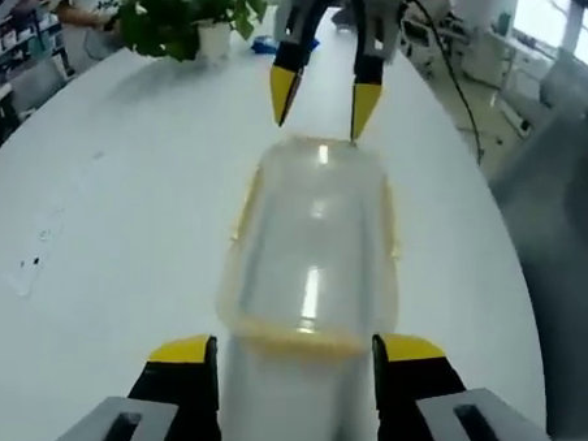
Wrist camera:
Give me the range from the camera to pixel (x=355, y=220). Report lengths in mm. I'd say 285 mm.
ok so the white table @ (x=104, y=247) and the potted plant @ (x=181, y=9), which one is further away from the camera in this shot The potted plant is further.
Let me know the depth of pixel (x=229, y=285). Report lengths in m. Pixel (x=229, y=285) sits about 0.238 m away.
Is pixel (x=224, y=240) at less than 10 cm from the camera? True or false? false
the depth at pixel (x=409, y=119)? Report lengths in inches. Estimated at 16.7 in.
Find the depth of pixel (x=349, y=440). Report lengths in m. Looks like 0.154 m.
